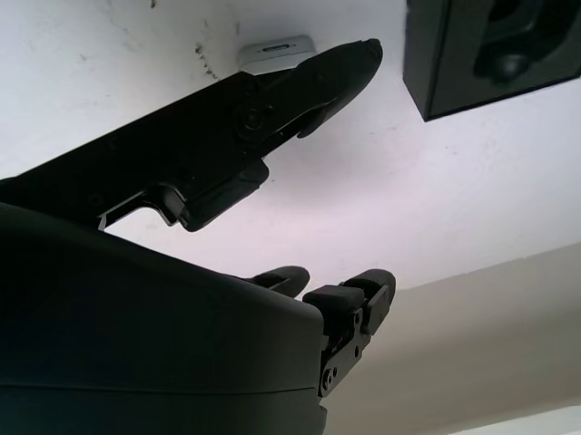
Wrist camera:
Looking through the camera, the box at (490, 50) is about 17 centimetres away.
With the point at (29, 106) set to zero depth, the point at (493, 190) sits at 21 centimetres.
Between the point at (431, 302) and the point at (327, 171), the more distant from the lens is the point at (431, 302).
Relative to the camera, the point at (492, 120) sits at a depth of 28 centimetres.
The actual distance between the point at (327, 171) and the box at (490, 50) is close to 15 centimetres.
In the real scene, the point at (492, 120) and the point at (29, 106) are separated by 31 centimetres, point to point.
